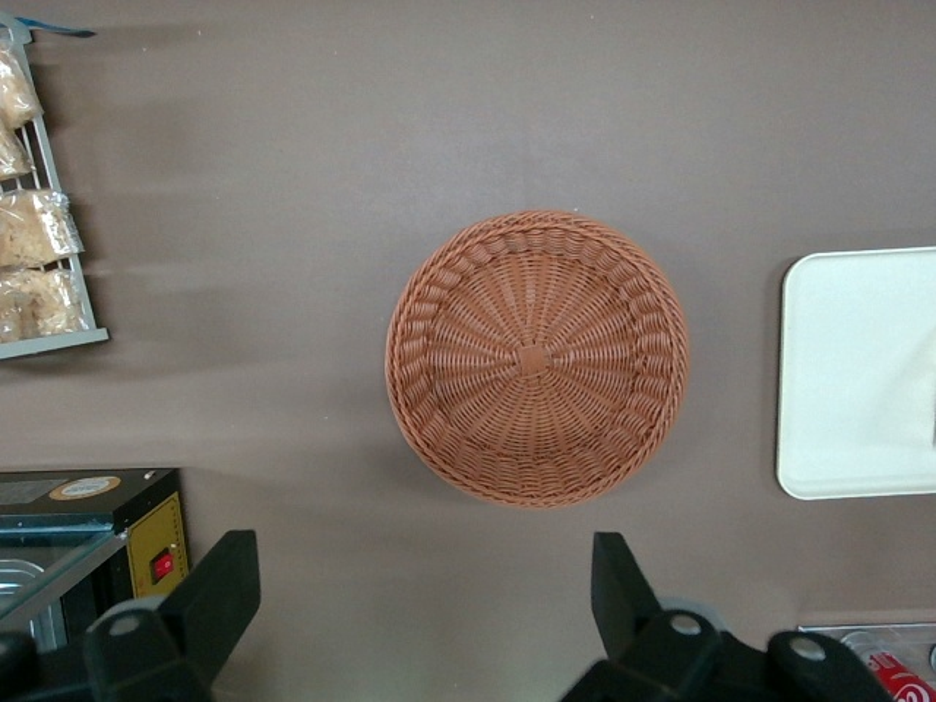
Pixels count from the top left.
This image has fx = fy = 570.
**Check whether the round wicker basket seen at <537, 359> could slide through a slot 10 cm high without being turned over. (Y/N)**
Y.

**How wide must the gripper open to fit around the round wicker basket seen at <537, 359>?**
29 cm.

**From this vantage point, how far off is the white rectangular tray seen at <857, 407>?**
60 cm.

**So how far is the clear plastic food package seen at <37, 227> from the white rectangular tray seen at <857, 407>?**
86 cm.

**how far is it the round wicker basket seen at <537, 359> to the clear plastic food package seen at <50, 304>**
50 cm.

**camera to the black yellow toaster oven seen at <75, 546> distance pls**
50 cm.

